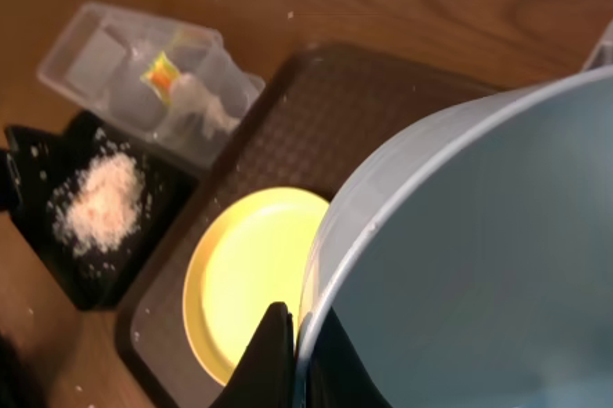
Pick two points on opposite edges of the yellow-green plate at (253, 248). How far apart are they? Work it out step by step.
True span ≈ 18.4 cm
Edge pixels: (220, 382), (270, 188)
Span in pixels = √((270 - 220)² + (382 - 188)²) = 200 px
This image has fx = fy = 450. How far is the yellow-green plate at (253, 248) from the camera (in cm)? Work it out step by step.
Distance from the camera = focal length · true span / span in pixels = 450 · 18.4 / 200 = 41.4 cm
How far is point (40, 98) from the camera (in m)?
0.805
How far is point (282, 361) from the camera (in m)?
0.071
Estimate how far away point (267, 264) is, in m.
0.436
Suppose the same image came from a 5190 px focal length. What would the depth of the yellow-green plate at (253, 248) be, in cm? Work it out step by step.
Distance from the camera = focal length · true span / span in pixels = 5190 · 18.4 / 200 = 477.5 cm
